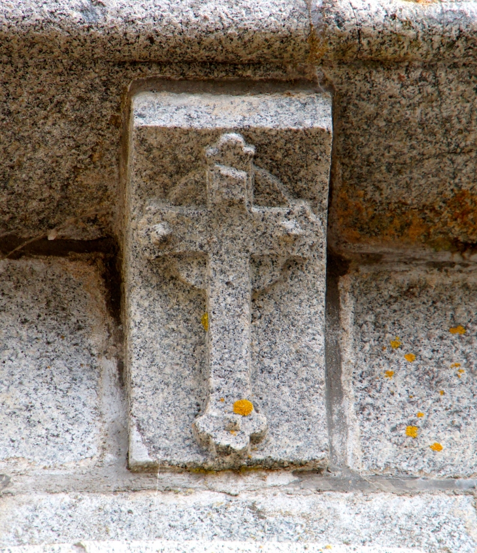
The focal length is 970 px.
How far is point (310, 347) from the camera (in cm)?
101.3
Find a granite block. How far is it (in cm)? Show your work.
Location: (226, 276)
Endpoints: (223, 465), (229, 85)
Span in the image = √((229 − 223)² + (465 − 85)²) = 380 px
Physical span ≈ 39.2 cm
Depth = focal length × physical span ÷ span in the image = 970 × 39.2 ÷ 380 = 100.1 cm
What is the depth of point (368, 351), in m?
1.079
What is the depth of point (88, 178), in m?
1.062
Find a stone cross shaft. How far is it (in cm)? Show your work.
Location: (232, 282)
Endpoints: (229, 452), (232, 133)
Span in the image = √((232 − 229)² + (452 − 133)²) = 319 px
Physical span ≈ 32.8 cm
Depth = focal length × physical span ÷ span in the image = 970 × 32.8 ÷ 319 = 99.7 cm
